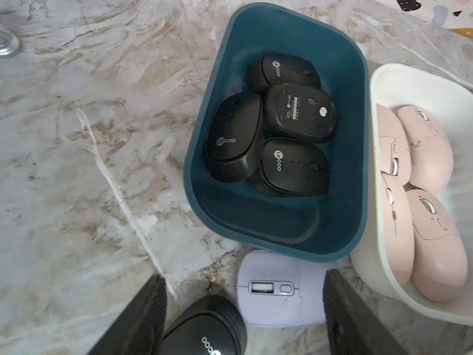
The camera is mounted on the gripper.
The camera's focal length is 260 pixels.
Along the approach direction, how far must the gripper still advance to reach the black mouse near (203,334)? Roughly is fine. About 0.05 m along the axis.
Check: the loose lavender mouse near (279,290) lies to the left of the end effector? No
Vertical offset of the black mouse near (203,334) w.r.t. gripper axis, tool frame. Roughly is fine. Move 0.13 m down.
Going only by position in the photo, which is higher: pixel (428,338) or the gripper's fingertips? In the photo, the gripper's fingertips appear higher than pixel (428,338).
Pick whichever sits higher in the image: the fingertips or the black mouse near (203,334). In the image, the fingertips appear higher than the black mouse near (203,334).
